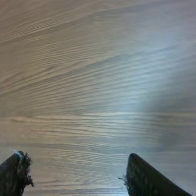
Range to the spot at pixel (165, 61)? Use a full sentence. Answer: The camera sees the spot at pixel (165, 61) at a depth of 13.8 in.
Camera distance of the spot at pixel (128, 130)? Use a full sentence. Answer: The camera sees the spot at pixel (128, 130) at a depth of 14.9 in.
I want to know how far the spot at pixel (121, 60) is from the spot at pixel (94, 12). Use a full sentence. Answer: The straight-line distance between the spot at pixel (121, 60) and the spot at pixel (94, 12) is 4.8 in.
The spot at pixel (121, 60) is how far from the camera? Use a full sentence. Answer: The scene depth at the spot at pixel (121, 60) is 14.7 in.
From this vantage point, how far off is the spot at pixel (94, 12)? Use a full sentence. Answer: From the viewpoint of this photo, the spot at pixel (94, 12) is 15.2 in away.
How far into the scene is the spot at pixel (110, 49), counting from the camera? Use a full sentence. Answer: In camera coordinates, the spot at pixel (110, 49) has a depth of 15.0 in.
